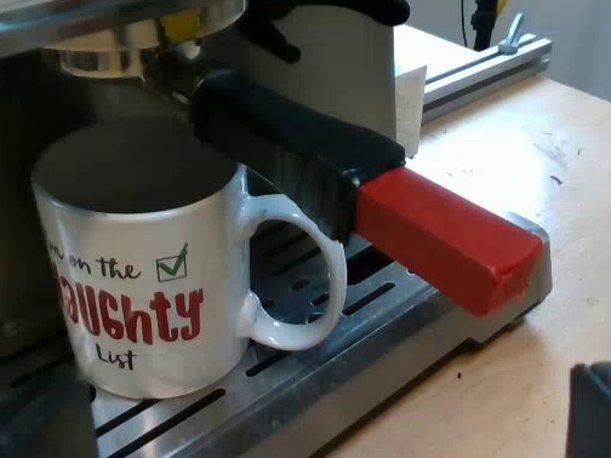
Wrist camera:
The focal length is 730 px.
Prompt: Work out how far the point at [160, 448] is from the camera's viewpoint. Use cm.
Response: About 29.3 cm

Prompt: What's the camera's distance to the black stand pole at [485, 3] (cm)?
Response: About 110.2 cm

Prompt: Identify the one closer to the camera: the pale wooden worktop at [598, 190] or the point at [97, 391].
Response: The point at [97, 391]

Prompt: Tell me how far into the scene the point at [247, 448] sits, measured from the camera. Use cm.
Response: About 30.0 cm

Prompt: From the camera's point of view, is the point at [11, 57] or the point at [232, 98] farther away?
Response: The point at [11, 57]

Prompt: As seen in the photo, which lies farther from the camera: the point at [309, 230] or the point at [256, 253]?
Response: The point at [256, 253]

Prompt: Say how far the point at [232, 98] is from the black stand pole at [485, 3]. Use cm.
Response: About 96.6 cm

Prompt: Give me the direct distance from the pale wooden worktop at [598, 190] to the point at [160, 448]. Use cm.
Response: About 40.8 cm

